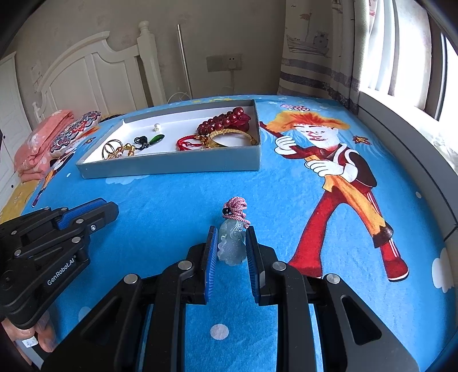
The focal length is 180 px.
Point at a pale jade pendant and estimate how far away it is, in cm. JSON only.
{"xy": [232, 246], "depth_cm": 12.0}
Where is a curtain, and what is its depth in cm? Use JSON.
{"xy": [315, 56], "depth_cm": 42.5}
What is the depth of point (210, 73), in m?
0.789
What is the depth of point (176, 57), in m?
0.718
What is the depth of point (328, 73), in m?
0.447
